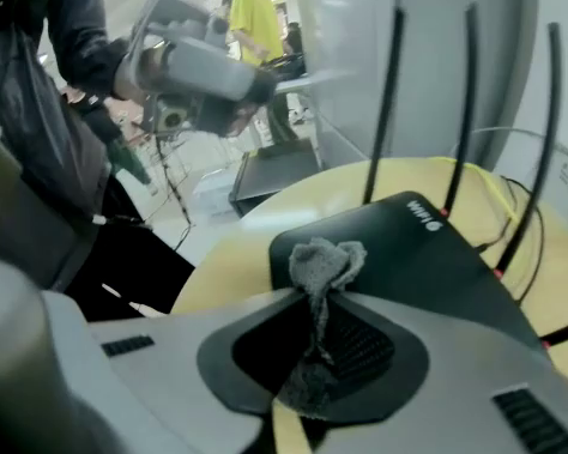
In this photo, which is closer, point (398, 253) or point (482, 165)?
point (398, 253)

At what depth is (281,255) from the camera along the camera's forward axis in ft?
0.55

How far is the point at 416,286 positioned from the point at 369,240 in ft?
0.18

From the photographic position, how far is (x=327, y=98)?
18.47 inches

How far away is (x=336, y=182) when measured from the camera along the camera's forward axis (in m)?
0.27

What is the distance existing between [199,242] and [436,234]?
143.3 centimetres

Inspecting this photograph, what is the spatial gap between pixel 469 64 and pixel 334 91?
0.43 meters

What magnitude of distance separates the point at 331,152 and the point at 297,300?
63.4cm

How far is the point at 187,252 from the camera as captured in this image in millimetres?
1327

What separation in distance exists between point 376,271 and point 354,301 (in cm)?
5.5

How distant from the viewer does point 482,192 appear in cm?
16.8

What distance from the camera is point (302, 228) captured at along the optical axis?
7.05 inches

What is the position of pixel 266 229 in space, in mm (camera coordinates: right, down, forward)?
(-24, 4, 254)

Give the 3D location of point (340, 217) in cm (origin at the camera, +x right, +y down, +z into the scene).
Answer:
(5.6, -0.9, 17.3)

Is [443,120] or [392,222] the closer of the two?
[392,222]

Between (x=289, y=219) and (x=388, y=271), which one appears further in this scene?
(x=289, y=219)

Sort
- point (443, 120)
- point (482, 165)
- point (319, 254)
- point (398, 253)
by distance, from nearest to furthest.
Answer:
point (319, 254) < point (398, 253) < point (443, 120) < point (482, 165)

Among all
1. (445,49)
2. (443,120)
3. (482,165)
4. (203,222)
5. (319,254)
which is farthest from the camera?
(203,222)

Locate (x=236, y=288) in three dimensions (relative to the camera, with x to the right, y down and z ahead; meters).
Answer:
(-0.056, 0.071, 0.212)

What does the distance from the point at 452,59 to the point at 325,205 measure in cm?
41.2

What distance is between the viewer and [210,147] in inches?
81.09

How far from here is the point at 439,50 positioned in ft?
0.52

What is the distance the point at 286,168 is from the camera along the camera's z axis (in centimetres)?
77.0
